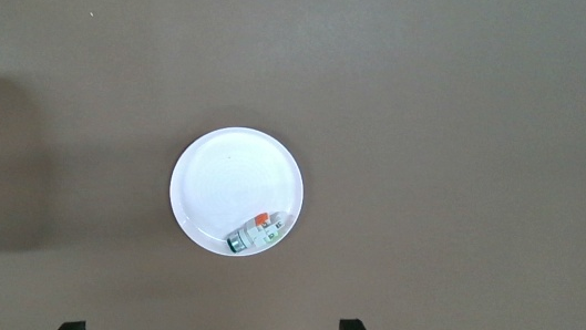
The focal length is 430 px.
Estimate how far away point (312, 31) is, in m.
0.567
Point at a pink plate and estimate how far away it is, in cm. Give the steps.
Location: (237, 191)
Opposite edges: (170, 192), (302, 192)
Size in pixels = 302 - 170 = 132 px
Actual size ~ 18.6 cm
Depth = focal length * actual size / size in pixels = 430 * 18.6 / 132 = 60.6 cm
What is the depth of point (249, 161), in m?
0.601
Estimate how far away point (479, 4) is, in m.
0.560
